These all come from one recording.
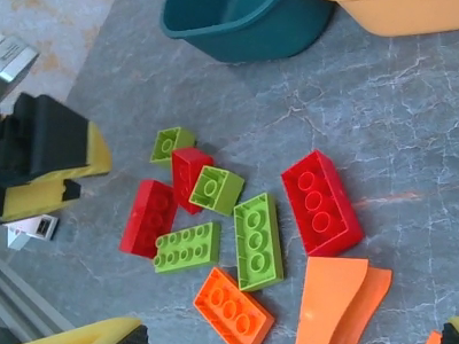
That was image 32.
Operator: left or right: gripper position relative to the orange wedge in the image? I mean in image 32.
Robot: left
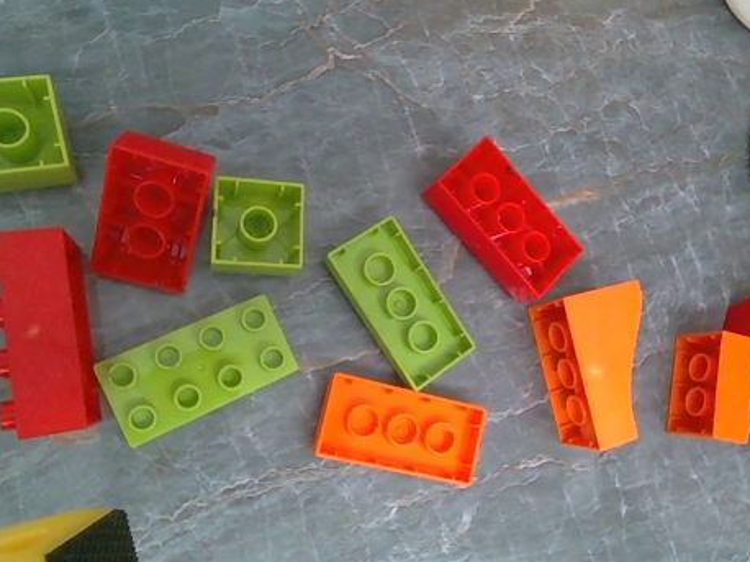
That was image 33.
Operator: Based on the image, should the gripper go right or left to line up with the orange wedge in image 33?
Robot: right
